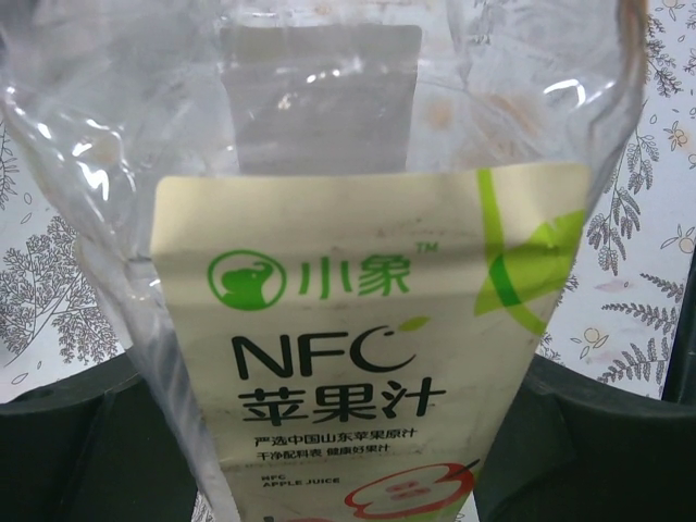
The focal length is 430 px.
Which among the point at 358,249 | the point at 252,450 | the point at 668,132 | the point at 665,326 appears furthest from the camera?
the point at 668,132

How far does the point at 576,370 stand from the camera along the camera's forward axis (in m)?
0.21

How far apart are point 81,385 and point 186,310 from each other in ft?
0.14

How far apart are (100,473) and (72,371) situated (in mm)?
172

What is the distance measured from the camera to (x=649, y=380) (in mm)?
205

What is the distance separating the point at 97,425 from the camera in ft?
0.23

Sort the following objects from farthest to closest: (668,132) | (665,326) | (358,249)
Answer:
(668,132) → (665,326) → (358,249)

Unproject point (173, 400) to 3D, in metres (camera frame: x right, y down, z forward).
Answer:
(-0.028, 0.023, 0.071)

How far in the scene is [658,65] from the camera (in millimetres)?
250

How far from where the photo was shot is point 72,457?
65 mm

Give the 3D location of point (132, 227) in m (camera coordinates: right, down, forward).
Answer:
(-0.025, -0.004, 0.050)

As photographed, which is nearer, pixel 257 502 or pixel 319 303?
pixel 319 303

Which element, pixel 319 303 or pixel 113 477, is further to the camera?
pixel 113 477

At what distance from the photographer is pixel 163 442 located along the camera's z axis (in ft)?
0.31

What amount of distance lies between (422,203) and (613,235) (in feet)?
0.73

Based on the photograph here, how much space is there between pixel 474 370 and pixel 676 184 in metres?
0.24

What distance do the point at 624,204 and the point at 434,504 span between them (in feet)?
0.68

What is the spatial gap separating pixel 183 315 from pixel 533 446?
0.07m

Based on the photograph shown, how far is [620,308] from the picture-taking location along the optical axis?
21.4 cm

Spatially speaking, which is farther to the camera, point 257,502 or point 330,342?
point 257,502

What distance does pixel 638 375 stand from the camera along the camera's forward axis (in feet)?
0.67

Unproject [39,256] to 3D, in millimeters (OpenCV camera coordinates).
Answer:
(-164, -5, 231)

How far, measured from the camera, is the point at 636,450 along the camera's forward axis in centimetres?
5.5
